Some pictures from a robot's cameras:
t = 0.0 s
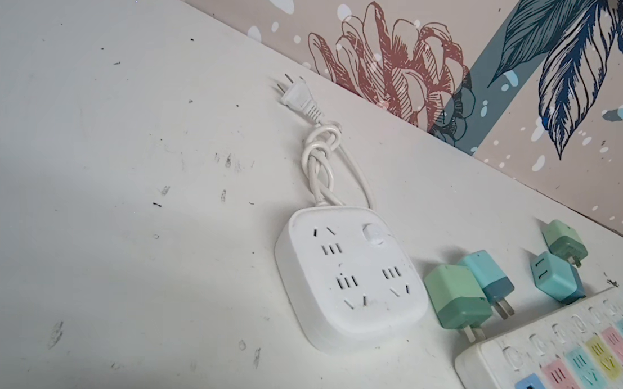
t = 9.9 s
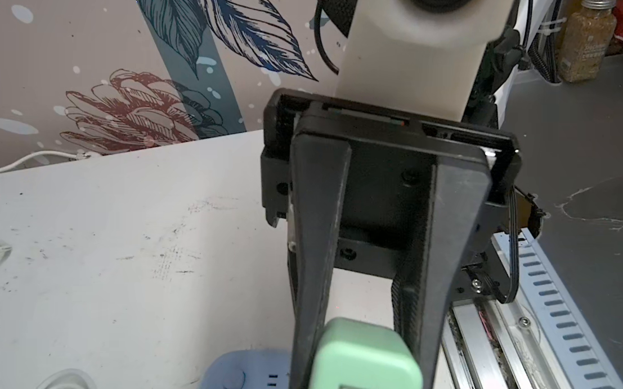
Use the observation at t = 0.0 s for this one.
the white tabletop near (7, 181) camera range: 228mm
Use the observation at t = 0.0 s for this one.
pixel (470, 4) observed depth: 479mm
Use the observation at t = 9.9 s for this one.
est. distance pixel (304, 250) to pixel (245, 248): 350mm
